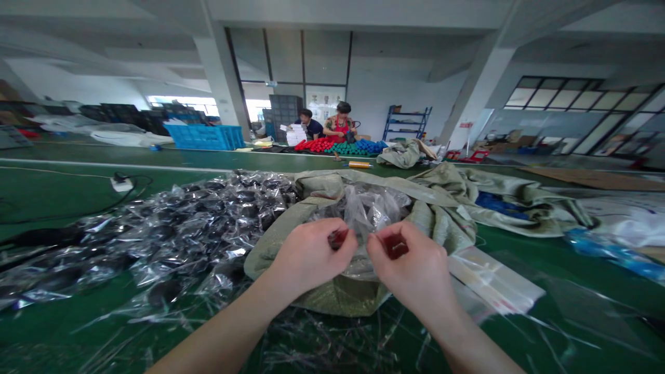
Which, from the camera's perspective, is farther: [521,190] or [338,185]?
[521,190]

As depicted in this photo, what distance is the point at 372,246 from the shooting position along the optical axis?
186 mm

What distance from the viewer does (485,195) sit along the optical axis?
0.81 m

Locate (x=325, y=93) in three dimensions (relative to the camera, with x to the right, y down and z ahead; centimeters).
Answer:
(-30.3, -312.9, 397.2)

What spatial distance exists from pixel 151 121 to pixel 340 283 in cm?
852.2

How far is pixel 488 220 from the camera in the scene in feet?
2.01

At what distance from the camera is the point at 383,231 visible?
0.20 m

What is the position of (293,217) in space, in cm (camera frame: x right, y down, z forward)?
(-10.4, 9.0, 38.7)

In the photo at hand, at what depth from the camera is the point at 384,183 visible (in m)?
0.55

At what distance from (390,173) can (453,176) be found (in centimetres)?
56.5

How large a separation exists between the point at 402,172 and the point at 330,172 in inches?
37.81

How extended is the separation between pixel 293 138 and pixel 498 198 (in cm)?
211.5

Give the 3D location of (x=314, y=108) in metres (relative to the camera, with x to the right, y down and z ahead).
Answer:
(-0.584, -2.794, 4.190)

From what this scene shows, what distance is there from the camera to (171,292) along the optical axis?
1.047 ft

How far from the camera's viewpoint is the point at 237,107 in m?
4.07

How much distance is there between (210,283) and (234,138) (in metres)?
1.96

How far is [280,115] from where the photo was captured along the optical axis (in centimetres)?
633.8

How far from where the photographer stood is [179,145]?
5.289 ft

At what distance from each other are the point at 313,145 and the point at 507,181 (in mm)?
1685
